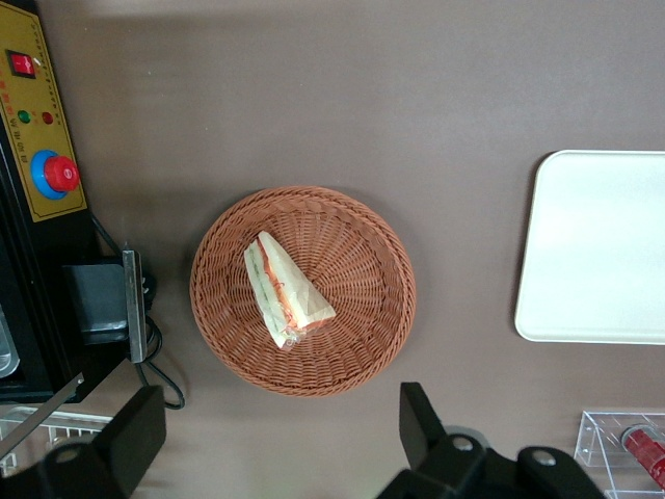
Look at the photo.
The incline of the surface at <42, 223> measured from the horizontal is 89 deg.
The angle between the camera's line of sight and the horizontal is 74 deg.
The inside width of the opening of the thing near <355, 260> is 274 mm.
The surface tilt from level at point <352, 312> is 2 deg.
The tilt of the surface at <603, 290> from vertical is 90 deg.
